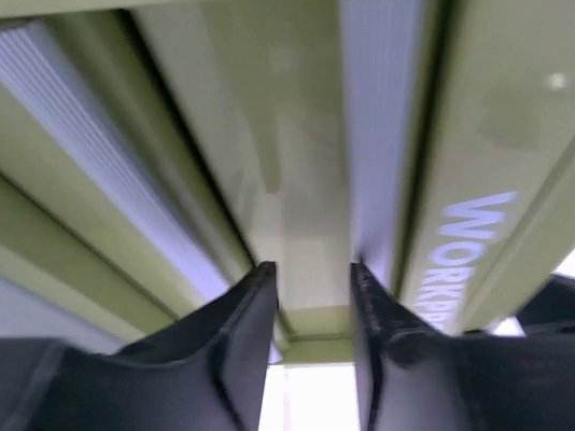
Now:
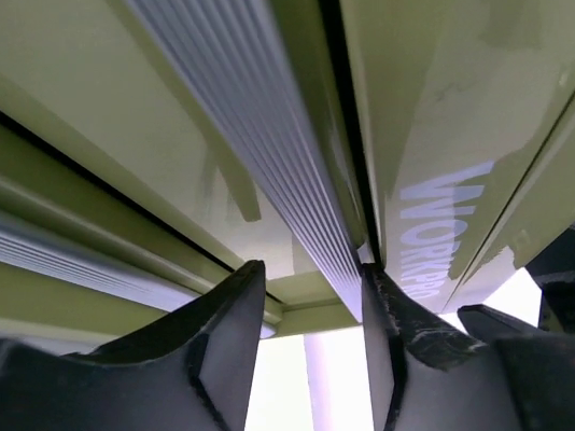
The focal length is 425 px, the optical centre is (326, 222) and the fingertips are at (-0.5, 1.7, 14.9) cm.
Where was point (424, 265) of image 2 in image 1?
[440, 290]
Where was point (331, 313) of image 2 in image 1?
[333, 347]
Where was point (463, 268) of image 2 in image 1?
[467, 299]
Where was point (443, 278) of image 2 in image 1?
[450, 309]
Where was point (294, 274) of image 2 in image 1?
[303, 307]
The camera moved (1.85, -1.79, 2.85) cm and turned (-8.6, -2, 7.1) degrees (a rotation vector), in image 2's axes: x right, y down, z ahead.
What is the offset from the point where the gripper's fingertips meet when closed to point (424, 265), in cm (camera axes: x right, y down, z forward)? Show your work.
In image 1: (440, 290)
Lens distortion: small
Without the rotation = (440, 290) rotated by (8.6, 2, -7.1) degrees = (458, 211)
Disparity in y = 211 - 265 = -54 px
Pixels from centre = 211 - 222 = -11 px
Depth = (focal length * move down - pixels from centre * move ahead) / disparity = (425 * (-1.79) - (-11) * 2.85) / (-54) = (-760.75 - (-31.35)) / (-54) = -729.4 / (-54) = 13.5 cm
Right of the camera = (x - centre x) * depth / focal length = (424 - 326) * 13.5 / 425 = 3.1 cm
Down from the camera = (y - centre y) * depth / focal length = (265 - 222) * 13.5 / 425 = 1.4 cm
From the fingertips = (right, down, depth) - fingertips = (3.1, 1.4, 13.5) - (-0.5, 1.7, 14.9) = (3.6, -0.3, -1.4) cm
Would closing now pinch that exact spot? maybe
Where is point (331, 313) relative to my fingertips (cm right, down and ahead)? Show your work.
In image 1: (333, 347)
Lens distortion: small
Without the rotation = (333, 347) rotated by (8.6, 2, -7.1) degrees = (358, 278)
Disparity in y = 278 - 313 = -35 px
Pixels from centre = 278 - 222 = 56 px
Depth = (focal length * move down - pixels from centre * move ahead) / disparity = (425 * (-1.79) - 56 * 2.85) / (-35) = (-760.75 - 159.6) / (-35) = -920.35 / (-35) = 26.3 cm
Right of the camera = (x - centre x) * depth / focal length = (331 - 326) * 26.3 / 425 = 0.3 cm
Down from the camera = (y - centre y) * depth / focal length = (313 - 222) * 26.3 / 425 = 5.6 cm
From the fingertips = (right, down, depth) - fingertips = (0.3, 5.6, 26.3) - (-0.5, 1.7, 14.9) = (0.8, 3.9, 11.4) cm
Would closing now pinch that exact spot? no
